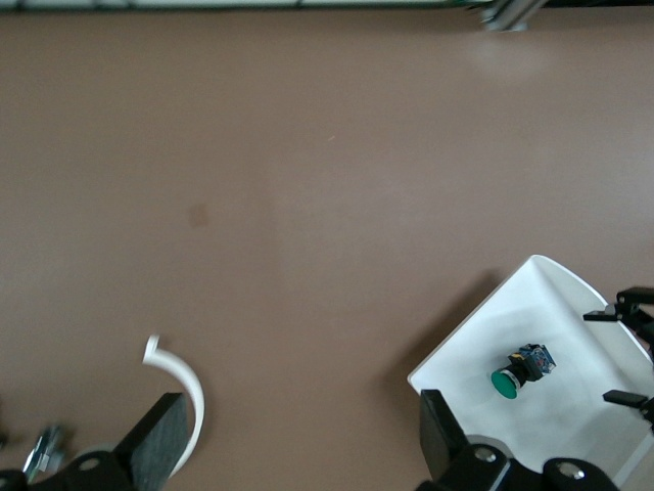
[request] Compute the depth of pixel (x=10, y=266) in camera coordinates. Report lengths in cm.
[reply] about 47.4 cm
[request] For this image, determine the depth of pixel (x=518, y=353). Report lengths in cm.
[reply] about 56.0 cm
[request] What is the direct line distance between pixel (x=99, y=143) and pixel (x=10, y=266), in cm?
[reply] about 18.3 cm
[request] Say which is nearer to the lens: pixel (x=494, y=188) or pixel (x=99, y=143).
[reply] pixel (x=99, y=143)
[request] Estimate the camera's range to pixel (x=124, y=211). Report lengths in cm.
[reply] about 50.5 cm
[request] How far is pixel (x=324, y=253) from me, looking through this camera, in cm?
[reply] about 55.8 cm
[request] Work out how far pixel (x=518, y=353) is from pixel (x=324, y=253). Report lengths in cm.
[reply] about 31.1 cm
